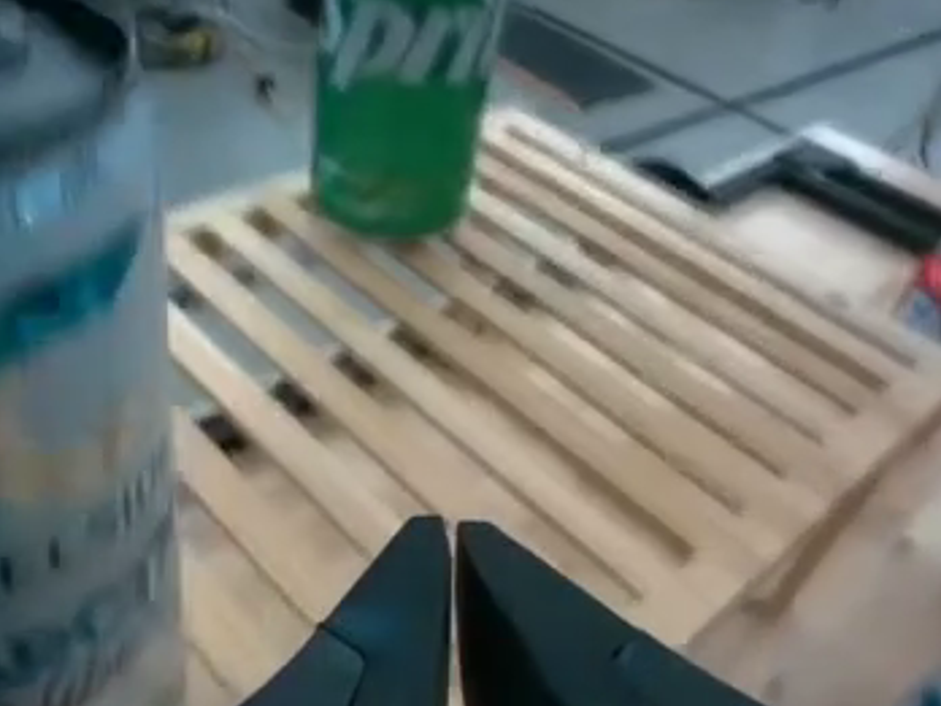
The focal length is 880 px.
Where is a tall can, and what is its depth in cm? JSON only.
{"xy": [412, 12], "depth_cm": 28.7}
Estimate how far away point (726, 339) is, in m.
0.344
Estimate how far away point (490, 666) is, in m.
0.083
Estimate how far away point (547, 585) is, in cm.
8.4
